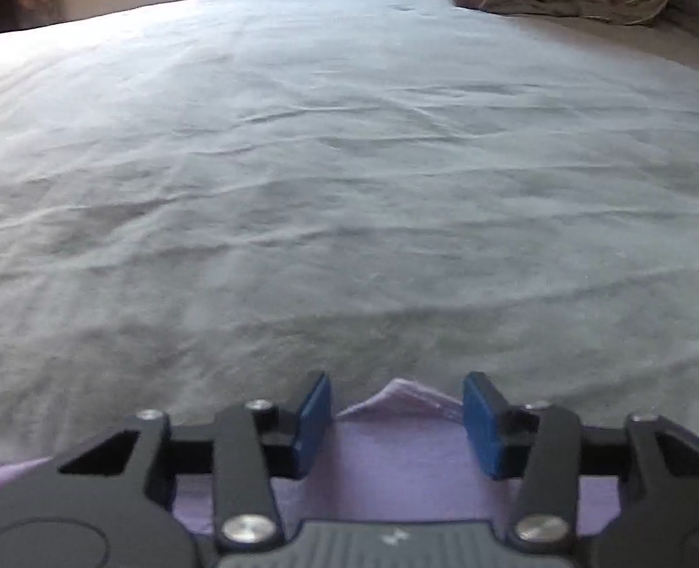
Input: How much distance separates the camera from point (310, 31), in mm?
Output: Point (310, 31) sits about 687 millimeters away.
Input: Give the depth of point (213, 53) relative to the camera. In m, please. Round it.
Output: 0.60 meters, roughly.
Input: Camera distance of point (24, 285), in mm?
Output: Approximately 232 millimeters.
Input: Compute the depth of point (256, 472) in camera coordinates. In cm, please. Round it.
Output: Around 8 centimeters.
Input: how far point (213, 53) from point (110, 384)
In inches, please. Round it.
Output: Approximately 22 inches.
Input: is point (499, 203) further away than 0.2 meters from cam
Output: yes
